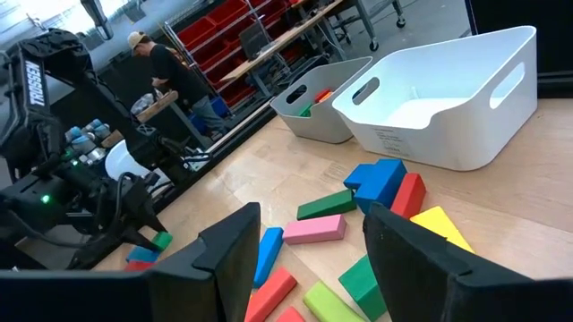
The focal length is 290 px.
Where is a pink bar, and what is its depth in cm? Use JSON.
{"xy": [319, 229], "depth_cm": 32.5}
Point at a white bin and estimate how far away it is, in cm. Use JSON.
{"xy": [400, 115], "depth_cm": 43.0}
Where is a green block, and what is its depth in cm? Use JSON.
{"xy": [356, 280], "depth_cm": 23.3}
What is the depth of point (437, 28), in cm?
298.5
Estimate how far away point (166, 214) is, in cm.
68.2
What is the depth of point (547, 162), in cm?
25.1
